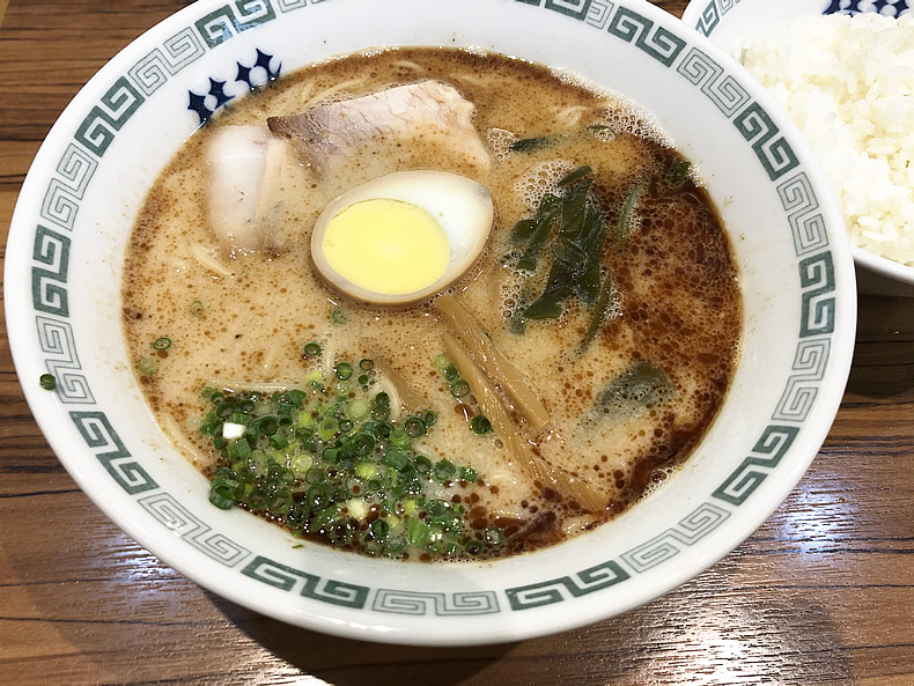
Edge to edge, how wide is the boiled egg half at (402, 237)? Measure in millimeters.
36mm
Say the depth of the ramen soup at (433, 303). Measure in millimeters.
243mm
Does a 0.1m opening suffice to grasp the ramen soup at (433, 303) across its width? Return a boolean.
false
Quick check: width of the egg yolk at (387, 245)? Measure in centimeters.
3.6cm
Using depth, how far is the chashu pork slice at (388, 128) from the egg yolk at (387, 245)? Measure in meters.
0.047m
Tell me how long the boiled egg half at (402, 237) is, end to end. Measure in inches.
2.1in
